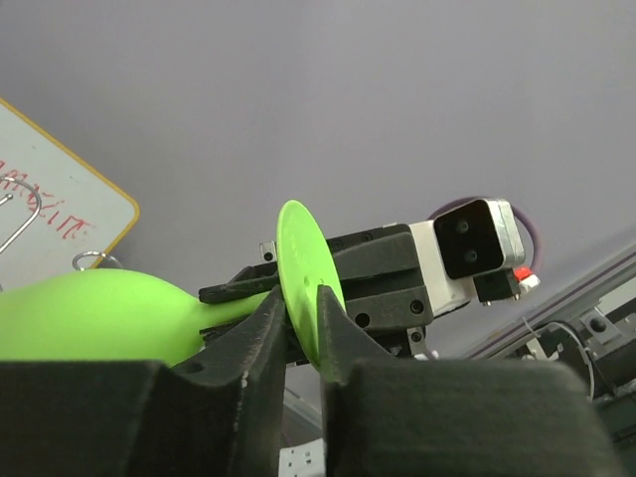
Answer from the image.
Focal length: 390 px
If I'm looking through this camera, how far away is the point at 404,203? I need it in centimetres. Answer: 67.6
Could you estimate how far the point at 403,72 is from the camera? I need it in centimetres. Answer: 58.1
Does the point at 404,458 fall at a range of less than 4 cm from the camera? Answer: Yep
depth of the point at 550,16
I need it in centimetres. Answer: 52.9
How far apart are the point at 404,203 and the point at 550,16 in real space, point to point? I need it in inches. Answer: 13.0
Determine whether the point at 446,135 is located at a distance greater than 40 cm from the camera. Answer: Yep
